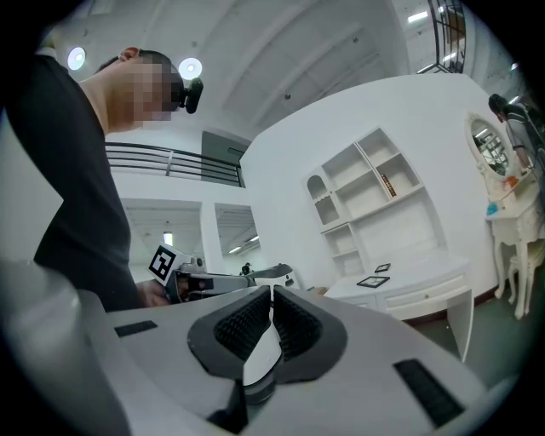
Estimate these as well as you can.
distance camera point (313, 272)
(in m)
Approx. 1.57 m.
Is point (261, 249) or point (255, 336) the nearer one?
Point (255, 336).
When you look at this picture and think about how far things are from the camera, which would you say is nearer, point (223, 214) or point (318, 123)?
Point (318, 123).
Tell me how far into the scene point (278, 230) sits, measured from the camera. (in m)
Approx. 2.07 m.
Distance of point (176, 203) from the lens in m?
Approx. 1.83 m.
